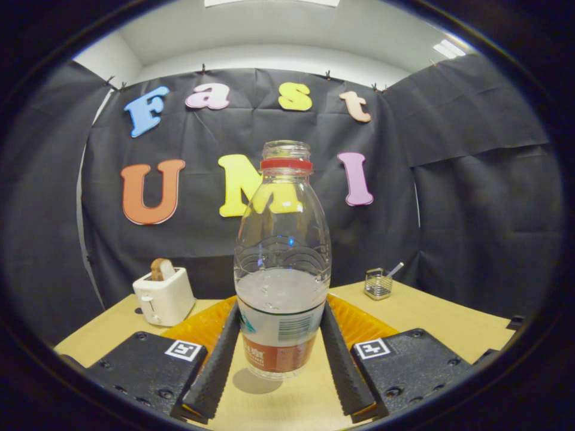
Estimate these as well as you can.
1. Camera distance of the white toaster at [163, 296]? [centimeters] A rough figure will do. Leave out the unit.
40
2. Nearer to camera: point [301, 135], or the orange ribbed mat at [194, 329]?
orange ribbed mat at [194, 329]
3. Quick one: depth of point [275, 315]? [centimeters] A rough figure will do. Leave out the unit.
10
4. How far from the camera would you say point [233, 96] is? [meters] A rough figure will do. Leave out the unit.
0.78
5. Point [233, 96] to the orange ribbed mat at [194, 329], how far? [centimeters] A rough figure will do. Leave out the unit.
107
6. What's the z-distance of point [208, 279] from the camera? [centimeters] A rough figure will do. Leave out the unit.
71
